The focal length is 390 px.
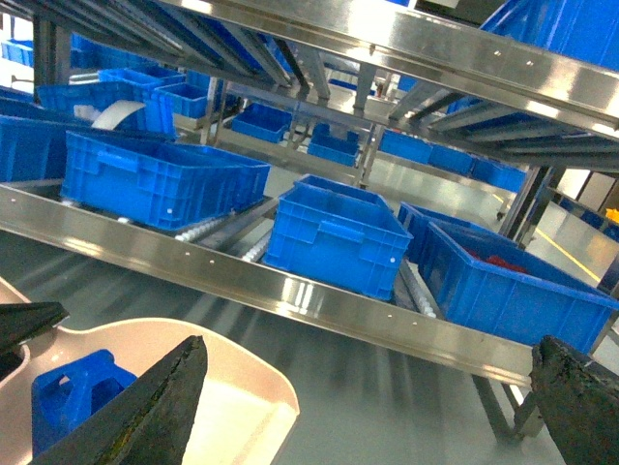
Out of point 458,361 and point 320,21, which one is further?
point 458,361

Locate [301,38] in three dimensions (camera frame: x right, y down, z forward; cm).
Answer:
(-3.0, -35.5, 67.9)

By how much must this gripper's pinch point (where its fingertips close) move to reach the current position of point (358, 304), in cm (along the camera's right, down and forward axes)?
(7.9, 12.1, 74.3)

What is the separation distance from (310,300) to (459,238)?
0.676 metres

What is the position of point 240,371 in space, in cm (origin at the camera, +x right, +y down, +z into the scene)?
(-6.3, 10.7, 31.0)

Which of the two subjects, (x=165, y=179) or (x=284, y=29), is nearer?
(x=284, y=29)

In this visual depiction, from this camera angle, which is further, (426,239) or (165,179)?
(426,239)

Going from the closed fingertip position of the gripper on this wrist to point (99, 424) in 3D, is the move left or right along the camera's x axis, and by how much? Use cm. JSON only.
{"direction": "left", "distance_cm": 4.8}

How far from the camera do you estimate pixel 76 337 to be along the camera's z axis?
10.16 inches

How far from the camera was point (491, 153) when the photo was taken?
158.3cm

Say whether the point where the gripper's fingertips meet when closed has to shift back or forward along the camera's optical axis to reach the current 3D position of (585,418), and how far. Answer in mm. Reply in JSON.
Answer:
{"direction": "back", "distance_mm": 25}

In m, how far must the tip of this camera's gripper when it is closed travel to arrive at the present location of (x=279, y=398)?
0.231

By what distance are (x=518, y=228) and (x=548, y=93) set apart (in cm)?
96.0

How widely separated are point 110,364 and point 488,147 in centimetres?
165.2

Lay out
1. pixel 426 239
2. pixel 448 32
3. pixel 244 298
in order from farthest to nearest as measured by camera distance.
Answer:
1. pixel 426 239
2. pixel 244 298
3. pixel 448 32

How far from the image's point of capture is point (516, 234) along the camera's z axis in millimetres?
1524

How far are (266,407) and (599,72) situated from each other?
2.434ft

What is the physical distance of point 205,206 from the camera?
109.9 cm

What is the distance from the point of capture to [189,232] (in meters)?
1.002

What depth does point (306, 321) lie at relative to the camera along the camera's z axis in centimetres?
86.1

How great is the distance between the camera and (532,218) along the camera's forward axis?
4.913 ft

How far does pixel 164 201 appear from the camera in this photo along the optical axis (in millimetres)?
916

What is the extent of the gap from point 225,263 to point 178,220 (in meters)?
0.217

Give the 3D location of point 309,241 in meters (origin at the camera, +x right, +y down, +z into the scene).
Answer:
(-0.018, 0.006, 0.880)

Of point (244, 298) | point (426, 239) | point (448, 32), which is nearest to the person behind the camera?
point (448, 32)

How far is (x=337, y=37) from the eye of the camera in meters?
0.669

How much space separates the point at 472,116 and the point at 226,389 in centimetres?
101.0
